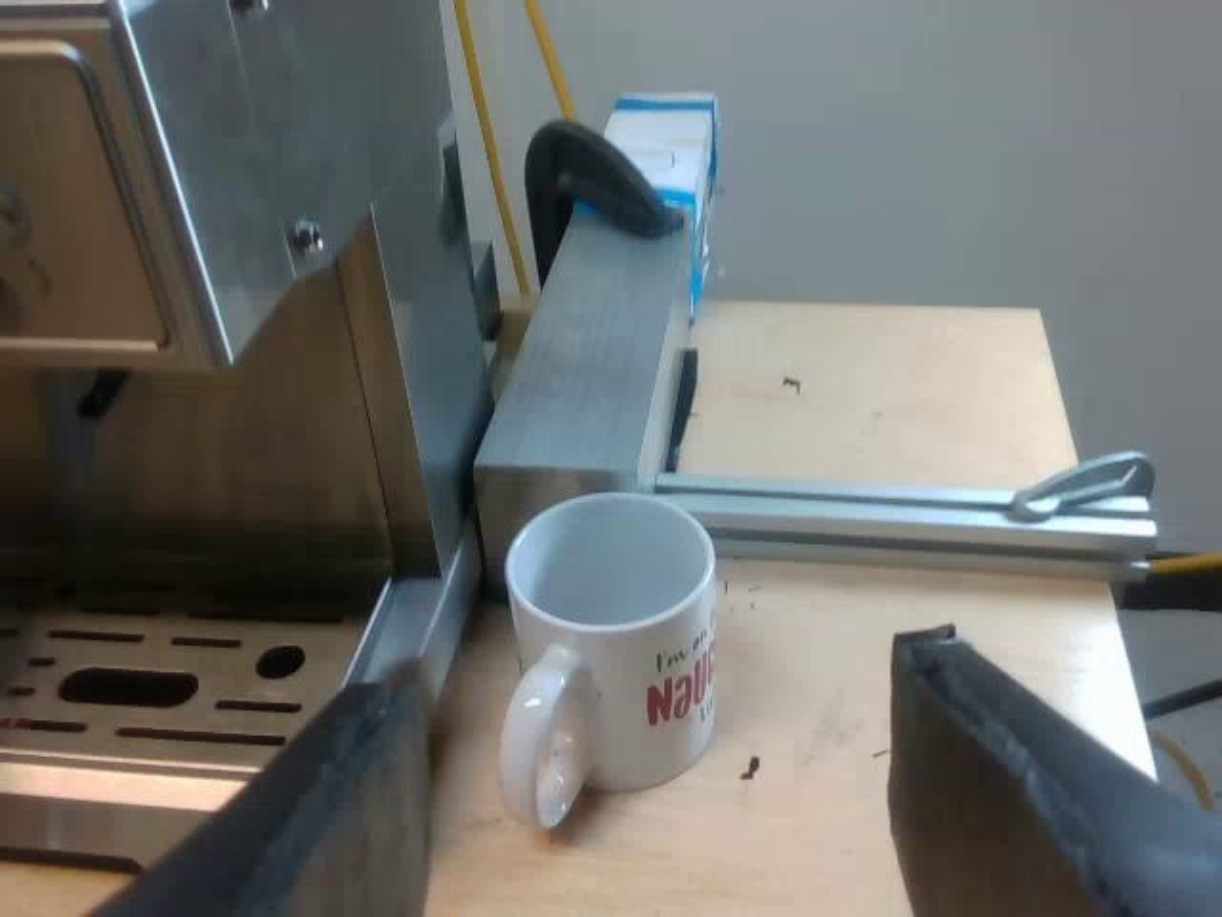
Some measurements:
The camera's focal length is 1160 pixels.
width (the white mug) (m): 0.074
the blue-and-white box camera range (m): 0.802
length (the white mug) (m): 0.120
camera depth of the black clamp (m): 0.716
